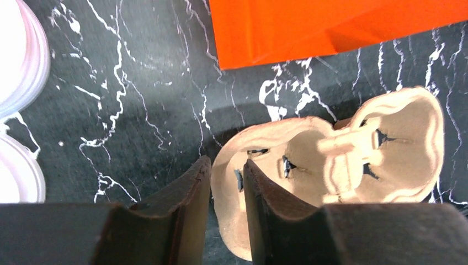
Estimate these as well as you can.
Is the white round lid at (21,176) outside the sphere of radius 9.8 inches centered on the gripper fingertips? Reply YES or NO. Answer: NO
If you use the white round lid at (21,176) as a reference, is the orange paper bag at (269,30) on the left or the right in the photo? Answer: right
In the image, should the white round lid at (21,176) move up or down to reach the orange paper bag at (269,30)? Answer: up
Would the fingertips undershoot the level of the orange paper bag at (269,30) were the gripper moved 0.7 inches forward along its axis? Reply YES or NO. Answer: YES
